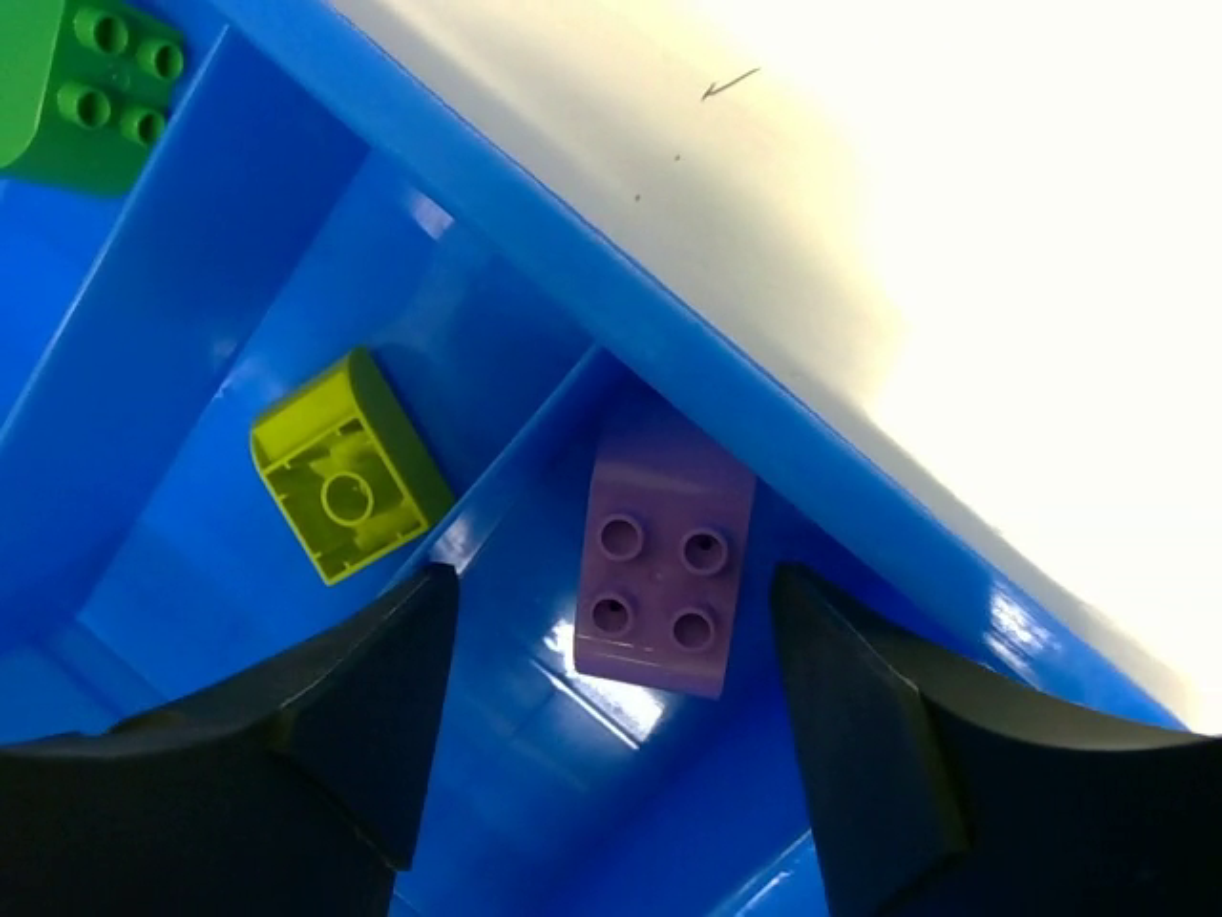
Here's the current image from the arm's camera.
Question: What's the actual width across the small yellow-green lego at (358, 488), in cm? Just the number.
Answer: 3.6

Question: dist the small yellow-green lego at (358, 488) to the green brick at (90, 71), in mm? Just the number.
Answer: 107

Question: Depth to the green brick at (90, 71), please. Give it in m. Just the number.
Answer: 0.163

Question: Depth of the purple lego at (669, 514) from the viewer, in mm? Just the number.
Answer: 146

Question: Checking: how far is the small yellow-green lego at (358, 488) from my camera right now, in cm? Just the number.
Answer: 17.8

